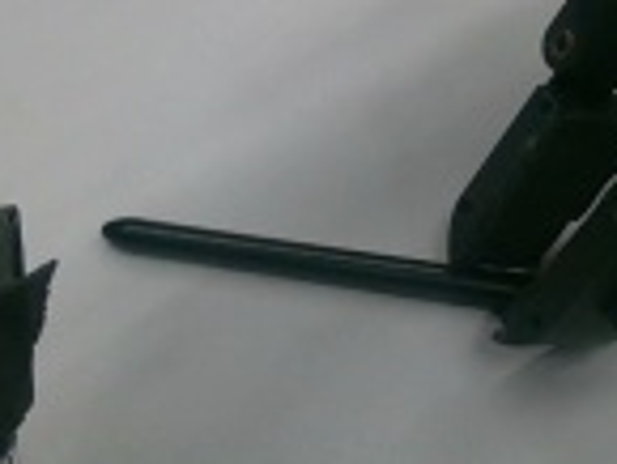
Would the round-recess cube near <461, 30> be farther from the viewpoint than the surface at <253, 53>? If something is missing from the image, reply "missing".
missing
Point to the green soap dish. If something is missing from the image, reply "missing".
missing
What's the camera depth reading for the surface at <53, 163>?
It's 22.1 cm away.
